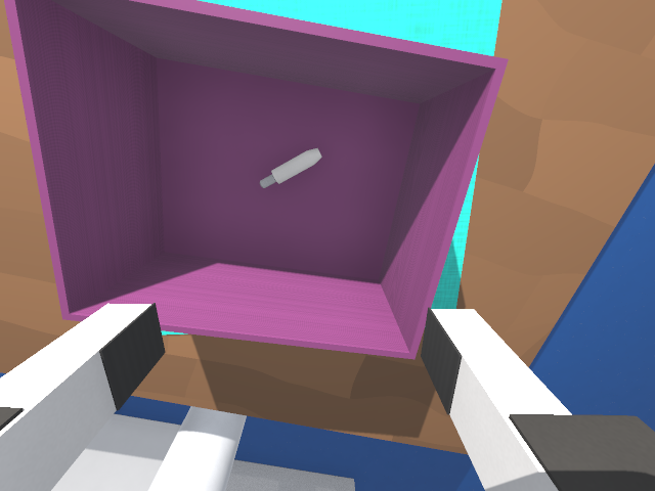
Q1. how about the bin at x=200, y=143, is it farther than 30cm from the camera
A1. No.

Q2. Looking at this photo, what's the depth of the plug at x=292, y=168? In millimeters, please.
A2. 177mm.

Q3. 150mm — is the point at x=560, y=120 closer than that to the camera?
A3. No.

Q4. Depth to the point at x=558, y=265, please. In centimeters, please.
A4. 21.7cm.

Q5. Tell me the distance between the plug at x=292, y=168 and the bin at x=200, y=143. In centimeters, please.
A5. 6.2cm.

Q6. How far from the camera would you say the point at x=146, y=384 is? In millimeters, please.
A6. 249mm.

